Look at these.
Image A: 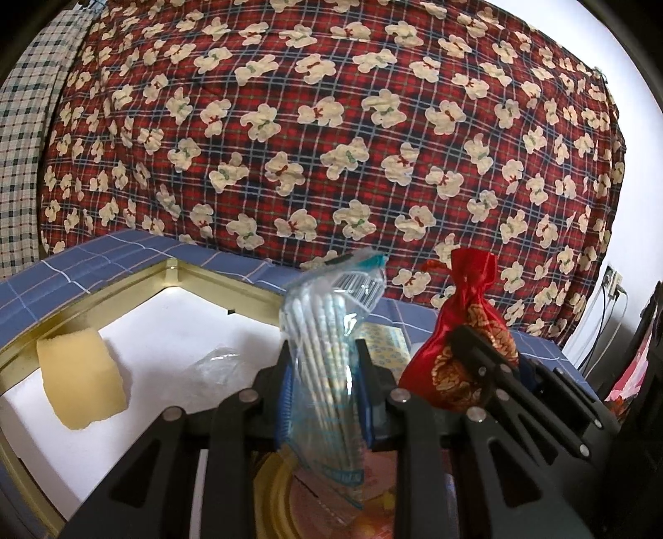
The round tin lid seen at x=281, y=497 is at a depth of 0.084 metres.
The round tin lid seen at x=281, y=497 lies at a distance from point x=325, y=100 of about 0.476 metres.
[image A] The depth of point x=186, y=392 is 0.158 metres.
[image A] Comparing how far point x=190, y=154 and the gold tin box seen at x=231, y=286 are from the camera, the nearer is the gold tin box seen at x=231, y=286.
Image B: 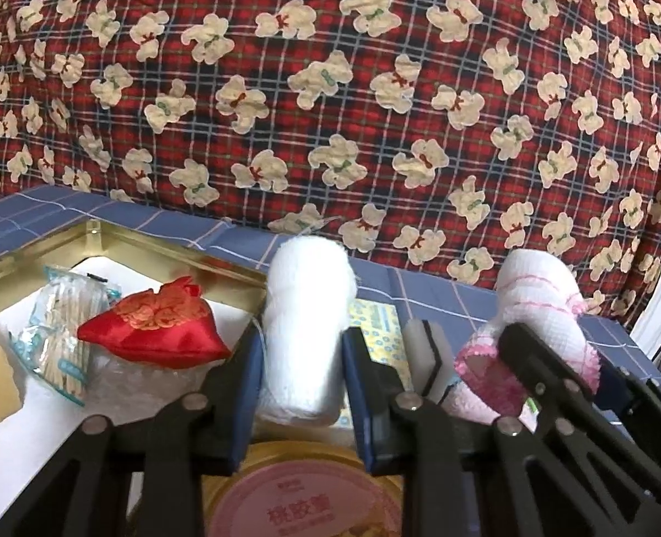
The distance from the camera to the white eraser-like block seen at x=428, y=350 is 0.213 metres.
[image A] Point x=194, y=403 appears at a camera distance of 0.152 metres.
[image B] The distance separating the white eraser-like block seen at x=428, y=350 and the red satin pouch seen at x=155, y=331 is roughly 0.166 metres.
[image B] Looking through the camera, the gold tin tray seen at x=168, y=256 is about 0.268 metres away.
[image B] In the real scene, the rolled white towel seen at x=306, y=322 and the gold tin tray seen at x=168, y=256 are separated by 0.201 metres, point to point.
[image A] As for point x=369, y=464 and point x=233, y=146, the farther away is point x=233, y=146.
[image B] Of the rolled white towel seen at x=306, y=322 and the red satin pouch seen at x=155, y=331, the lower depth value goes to the rolled white towel.
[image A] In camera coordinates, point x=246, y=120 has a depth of 0.354 metres.
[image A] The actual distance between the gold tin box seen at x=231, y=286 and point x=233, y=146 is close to 0.266 metres.
